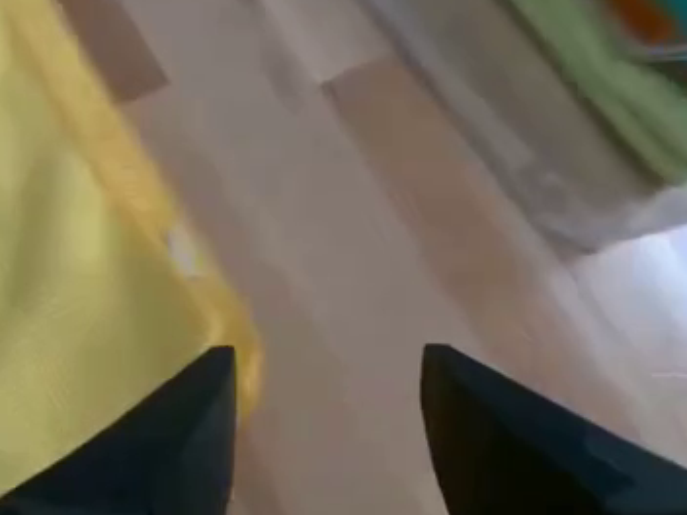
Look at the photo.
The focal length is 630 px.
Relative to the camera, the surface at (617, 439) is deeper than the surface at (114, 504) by 2.0 cm.
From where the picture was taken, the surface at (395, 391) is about 18.7 cm away.
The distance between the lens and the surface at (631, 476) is 6.6 cm.
